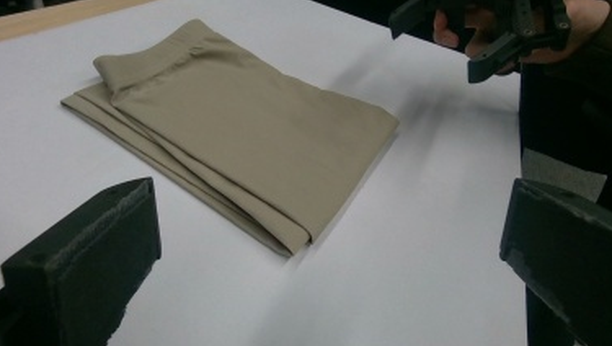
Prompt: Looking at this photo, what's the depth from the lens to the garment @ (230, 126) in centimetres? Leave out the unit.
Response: 30.0

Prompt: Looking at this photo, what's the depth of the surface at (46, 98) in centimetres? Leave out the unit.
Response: 29.2

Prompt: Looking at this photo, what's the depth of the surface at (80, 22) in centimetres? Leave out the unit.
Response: 39.8

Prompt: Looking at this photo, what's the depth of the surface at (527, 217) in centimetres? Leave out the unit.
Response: 7.9

